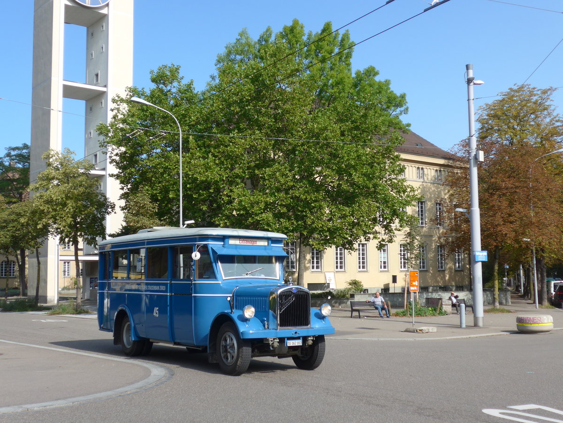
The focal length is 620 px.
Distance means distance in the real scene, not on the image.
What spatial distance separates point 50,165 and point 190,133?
8.44 metres

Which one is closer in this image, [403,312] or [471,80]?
[471,80]

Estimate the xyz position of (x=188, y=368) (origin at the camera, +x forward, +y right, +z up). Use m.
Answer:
(12.12, -1.82, -3.06)

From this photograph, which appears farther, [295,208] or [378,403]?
[295,208]

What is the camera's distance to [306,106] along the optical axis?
115ft

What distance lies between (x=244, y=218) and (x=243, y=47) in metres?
20.0

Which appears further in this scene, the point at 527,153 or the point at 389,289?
the point at 389,289

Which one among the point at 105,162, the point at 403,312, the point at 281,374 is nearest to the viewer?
the point at 281,374

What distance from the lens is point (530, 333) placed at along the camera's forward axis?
71.3 ft

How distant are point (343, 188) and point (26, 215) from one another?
1981 cm

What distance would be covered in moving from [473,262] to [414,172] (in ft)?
113

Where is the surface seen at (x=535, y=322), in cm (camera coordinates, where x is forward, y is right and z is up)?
(2153, 878, -384)

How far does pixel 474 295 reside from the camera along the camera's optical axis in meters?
24.0

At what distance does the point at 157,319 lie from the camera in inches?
523

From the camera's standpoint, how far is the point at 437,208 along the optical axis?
60.6 metres

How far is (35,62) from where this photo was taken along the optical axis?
178ft

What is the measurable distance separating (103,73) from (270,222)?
29.3 meters

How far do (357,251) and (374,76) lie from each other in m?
15.1

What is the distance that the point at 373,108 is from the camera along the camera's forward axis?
3950cm

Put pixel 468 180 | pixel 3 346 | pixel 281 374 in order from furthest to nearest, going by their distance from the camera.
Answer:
pixel 468 180, pixel 3 346, pixel 281 374

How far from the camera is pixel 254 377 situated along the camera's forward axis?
10.8m

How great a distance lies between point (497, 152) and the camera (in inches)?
1394

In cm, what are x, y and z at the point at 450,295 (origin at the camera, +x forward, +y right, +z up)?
(3725, 1011, -502)
